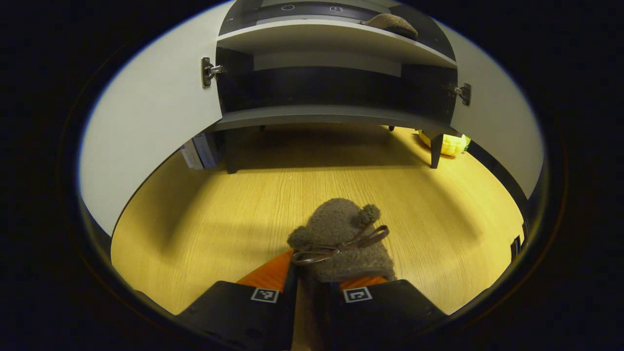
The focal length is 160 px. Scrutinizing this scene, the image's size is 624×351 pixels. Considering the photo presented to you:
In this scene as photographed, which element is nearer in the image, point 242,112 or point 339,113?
point 339,113

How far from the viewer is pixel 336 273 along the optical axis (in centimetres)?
9.0

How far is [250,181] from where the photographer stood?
272 millimetres

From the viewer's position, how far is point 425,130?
21.6 cm

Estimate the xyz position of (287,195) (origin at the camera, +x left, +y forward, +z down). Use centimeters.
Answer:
(3.8, 24.2, 3.2)

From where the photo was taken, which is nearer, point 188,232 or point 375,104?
point 188,232

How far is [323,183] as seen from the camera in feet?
0.87

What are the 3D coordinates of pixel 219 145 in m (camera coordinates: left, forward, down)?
(0.214, 0.309, -0.085)

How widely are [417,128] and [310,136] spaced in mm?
278

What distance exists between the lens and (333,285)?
0.255 feet

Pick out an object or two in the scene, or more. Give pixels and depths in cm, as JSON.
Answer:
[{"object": "lowest shelf", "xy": [331, 114], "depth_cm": 20.5}, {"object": "wood floor", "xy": [195, 219], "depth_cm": 19.2}, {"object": "brown fuzzy shoe", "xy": [341, 239], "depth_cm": 12.2}]

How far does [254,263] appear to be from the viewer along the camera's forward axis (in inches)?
5.84

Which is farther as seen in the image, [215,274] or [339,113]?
[339,113]

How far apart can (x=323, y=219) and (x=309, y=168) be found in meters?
0.17

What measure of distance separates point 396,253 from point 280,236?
5.90 inches

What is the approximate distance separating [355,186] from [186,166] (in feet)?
1.36

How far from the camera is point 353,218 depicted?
144 mm

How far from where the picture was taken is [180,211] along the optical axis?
0.20m
